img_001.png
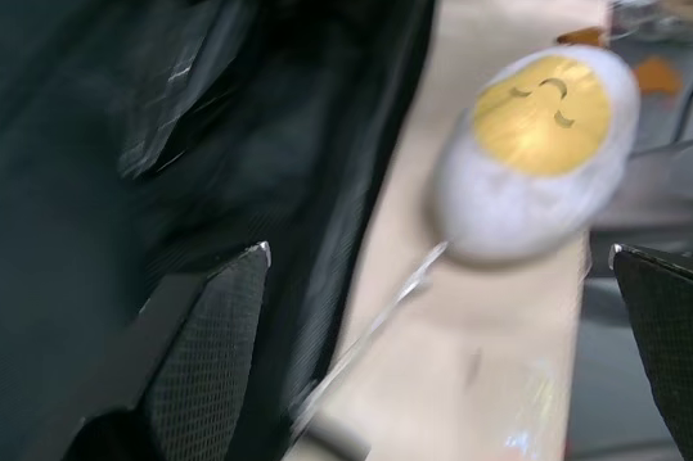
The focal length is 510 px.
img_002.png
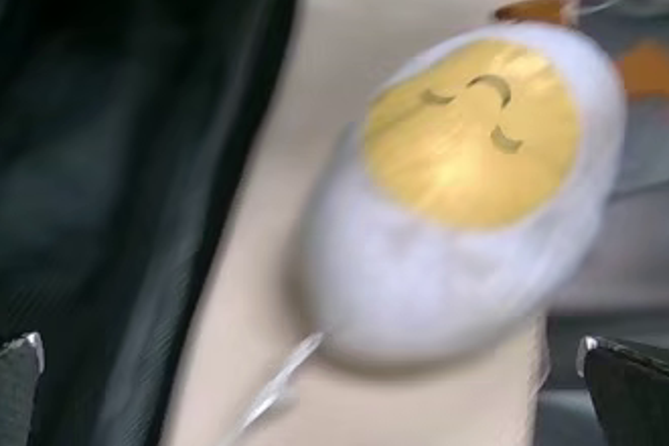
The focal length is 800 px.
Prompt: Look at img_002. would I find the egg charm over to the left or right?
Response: Right.

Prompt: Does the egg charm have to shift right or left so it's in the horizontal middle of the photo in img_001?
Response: Left.

